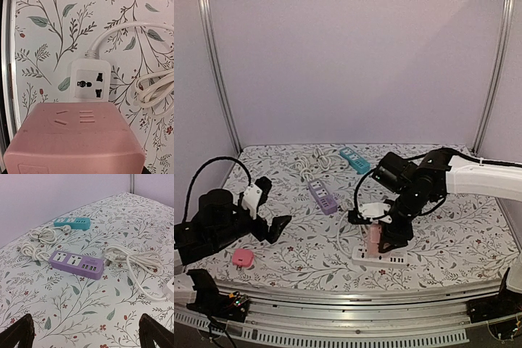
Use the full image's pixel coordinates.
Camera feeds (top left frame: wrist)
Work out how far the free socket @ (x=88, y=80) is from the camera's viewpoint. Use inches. It's 7.2 in away.
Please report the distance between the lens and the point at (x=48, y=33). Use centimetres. It's 20.4 cm away.
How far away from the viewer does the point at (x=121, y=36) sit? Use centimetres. Around 21.0 cm.
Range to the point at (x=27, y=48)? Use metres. It's about 0.204 m away.
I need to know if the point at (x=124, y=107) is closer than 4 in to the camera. nope
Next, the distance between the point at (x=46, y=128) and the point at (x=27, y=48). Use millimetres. It comes to 168 mm.
